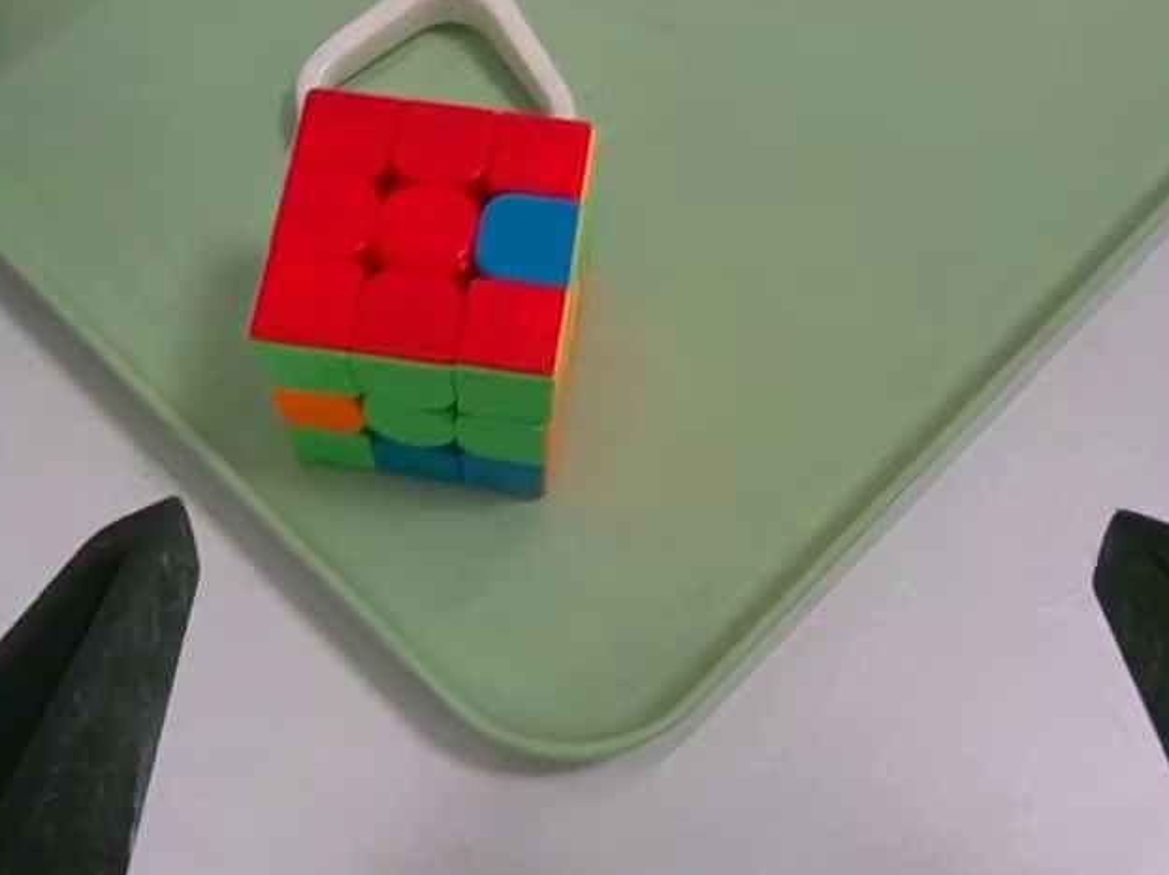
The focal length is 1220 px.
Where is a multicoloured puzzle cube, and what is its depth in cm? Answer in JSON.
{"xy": [409, 330], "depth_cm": 21.3}
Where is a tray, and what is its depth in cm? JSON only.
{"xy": [919, 95], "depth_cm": 29.7}
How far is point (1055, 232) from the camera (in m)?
0.285
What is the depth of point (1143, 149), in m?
0.293
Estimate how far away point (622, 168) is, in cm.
29.0
